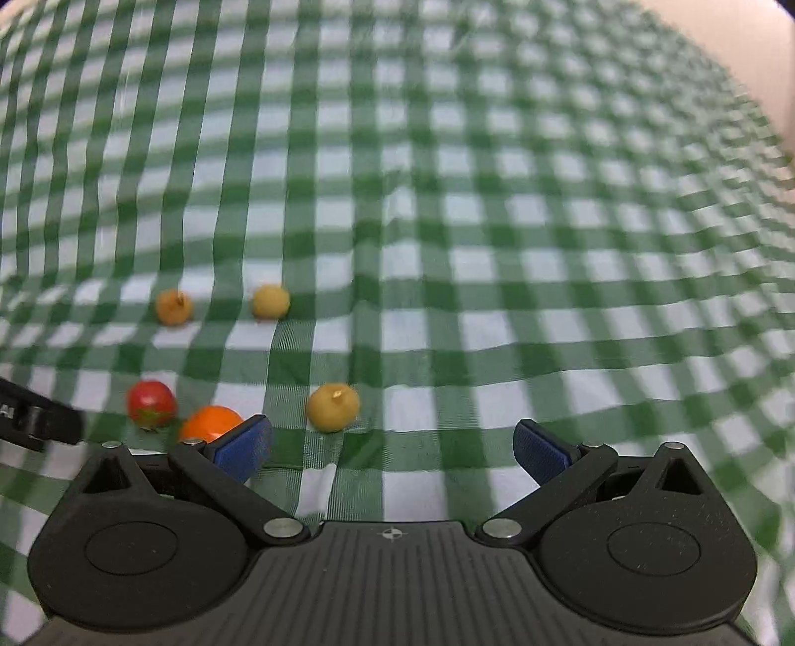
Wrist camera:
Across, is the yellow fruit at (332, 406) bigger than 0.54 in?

Yes.

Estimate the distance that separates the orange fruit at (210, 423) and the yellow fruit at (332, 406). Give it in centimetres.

6.5 cm.

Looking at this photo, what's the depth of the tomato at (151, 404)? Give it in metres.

0.175 m.

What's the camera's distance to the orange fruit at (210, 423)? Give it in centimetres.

16.0 cm.

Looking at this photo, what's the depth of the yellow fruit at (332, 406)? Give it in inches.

7.6 in.

